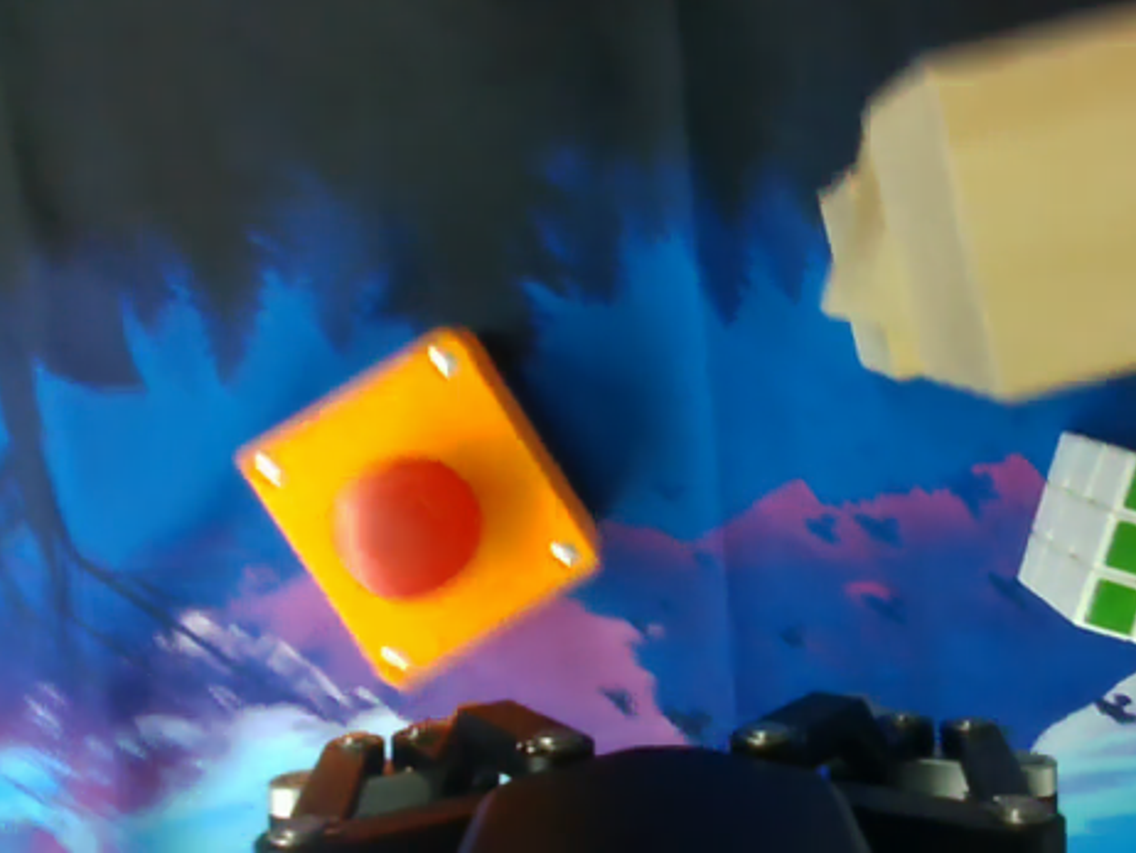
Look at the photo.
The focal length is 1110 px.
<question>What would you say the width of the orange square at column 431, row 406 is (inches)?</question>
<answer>Around 3.0 in across.</answer>
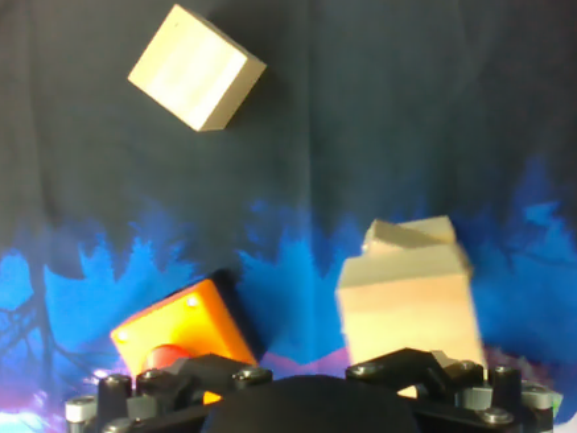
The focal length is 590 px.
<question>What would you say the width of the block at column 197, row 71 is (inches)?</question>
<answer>Around 3.0 in across.</answer>
